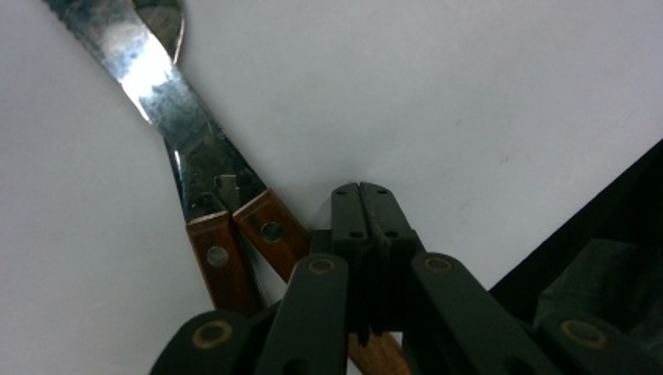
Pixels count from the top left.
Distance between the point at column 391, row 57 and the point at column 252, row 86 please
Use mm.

43 mm

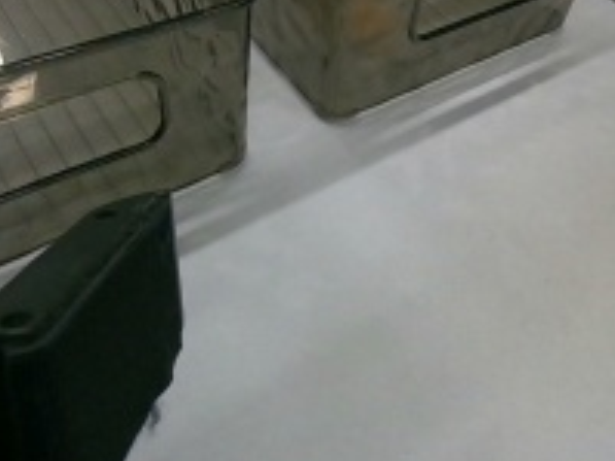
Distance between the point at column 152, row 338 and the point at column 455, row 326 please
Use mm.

152 mm

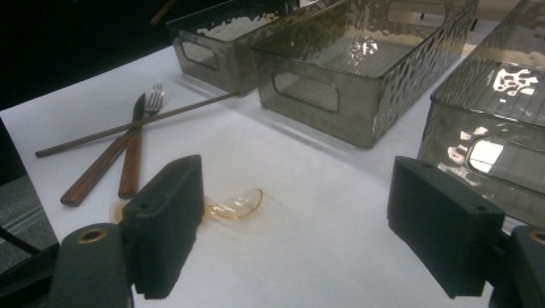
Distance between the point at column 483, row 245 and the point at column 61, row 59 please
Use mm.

1157 mm

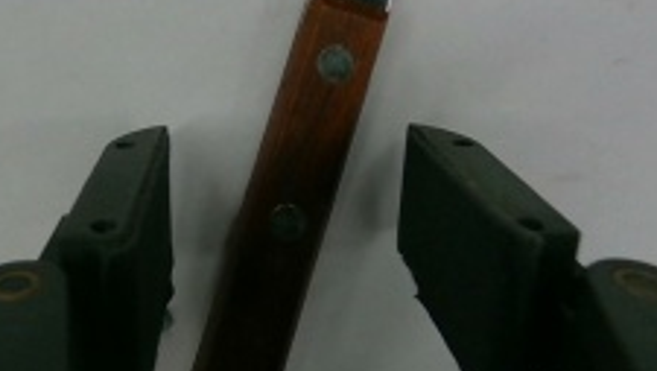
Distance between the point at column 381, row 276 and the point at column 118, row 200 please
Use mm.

60 mm

